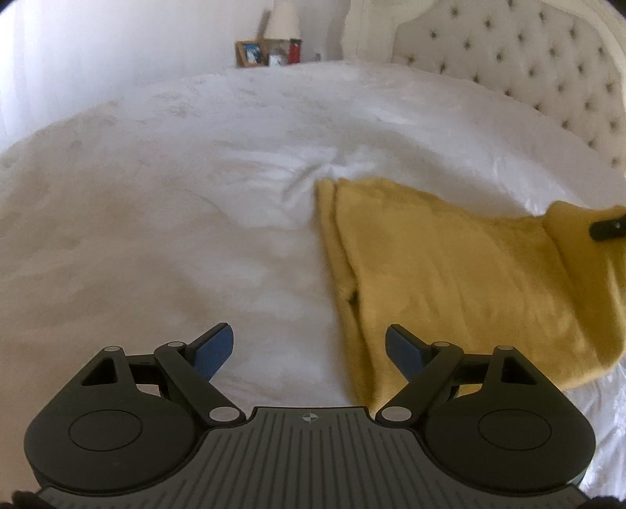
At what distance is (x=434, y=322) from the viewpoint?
8.29 inches

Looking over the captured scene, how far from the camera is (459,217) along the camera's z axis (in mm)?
325

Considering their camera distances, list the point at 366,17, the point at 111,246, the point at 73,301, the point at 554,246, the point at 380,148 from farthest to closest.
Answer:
the point at 366,17 → the point at 380,148 → the point at 554,246 → the point at 111,246 → the point at 73,301

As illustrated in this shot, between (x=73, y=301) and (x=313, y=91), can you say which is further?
(x=313, y=91)

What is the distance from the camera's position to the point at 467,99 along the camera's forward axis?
828 millimetres

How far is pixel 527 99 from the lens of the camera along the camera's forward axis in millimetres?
861

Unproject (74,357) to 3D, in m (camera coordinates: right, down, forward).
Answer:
(-0.169, 0.067, 0.150)

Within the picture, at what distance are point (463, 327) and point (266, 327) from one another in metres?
0.154

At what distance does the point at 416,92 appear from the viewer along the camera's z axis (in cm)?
80.5

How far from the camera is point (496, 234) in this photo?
12.29 inches

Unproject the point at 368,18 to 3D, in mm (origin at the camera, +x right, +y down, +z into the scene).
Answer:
(288, -1216, 1057)

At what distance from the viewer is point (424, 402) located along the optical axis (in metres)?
0.065

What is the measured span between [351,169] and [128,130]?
373 mm

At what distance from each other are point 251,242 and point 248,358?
0.351 feet

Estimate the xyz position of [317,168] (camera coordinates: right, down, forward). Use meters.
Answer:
(0.008, -0.117, 0.349)

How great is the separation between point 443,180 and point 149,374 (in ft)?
1.385

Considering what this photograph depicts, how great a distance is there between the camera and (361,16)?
3.503 ft

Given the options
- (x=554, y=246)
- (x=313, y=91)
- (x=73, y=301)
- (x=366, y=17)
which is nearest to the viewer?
(x=73, y=301)

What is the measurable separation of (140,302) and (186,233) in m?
0.080

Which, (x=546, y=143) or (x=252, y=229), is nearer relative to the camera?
(x=252, y=229)

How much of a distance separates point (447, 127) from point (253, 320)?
2.206 feet

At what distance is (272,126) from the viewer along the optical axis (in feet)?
1.436

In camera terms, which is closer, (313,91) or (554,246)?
(554,246)
